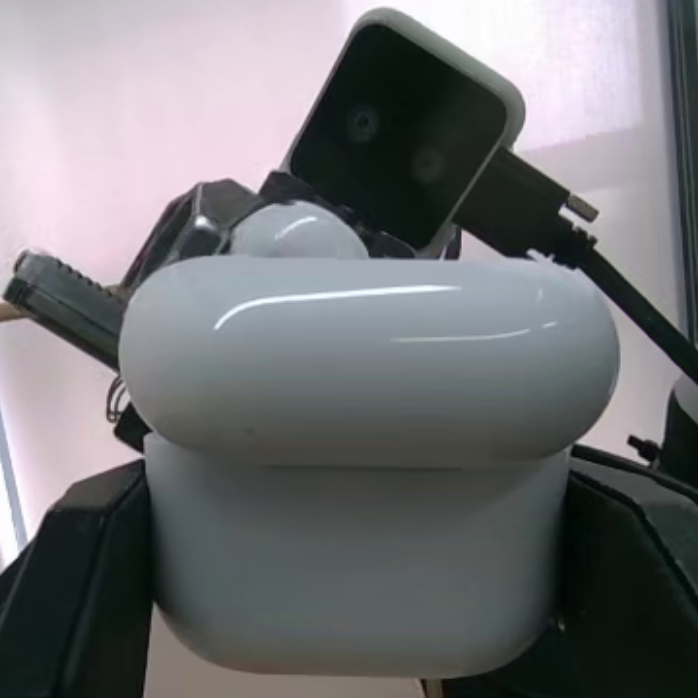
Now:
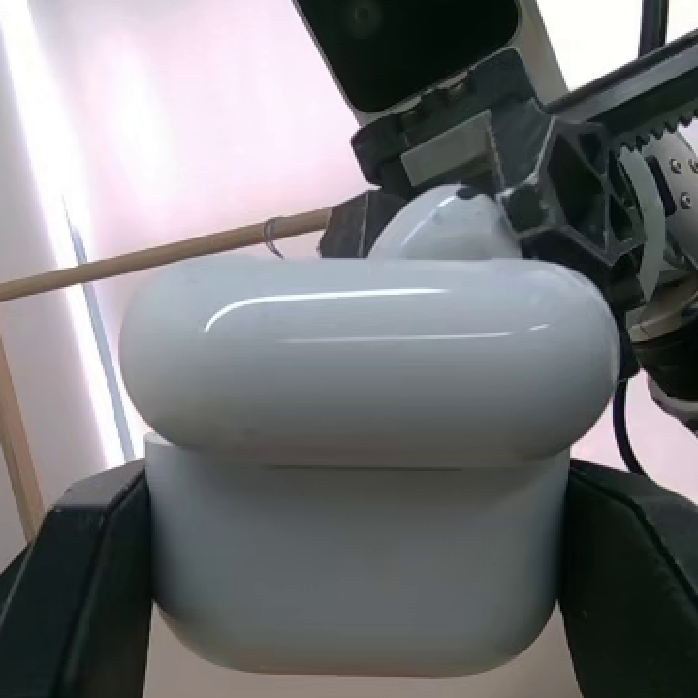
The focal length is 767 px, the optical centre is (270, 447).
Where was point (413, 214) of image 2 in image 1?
moved
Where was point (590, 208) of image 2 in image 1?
moved
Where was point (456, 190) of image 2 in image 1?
moved
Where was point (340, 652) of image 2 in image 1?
on the gripper
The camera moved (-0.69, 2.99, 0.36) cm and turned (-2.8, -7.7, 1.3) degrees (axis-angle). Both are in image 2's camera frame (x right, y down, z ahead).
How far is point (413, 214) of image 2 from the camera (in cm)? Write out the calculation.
Match in image 1: it moved, so can't triangulate
Estimated depth ≈ 11.4 cm
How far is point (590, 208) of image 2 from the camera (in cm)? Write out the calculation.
Match in image 1: it moved, so can't triangulate
Estimated depth ≈ 12.5 cm
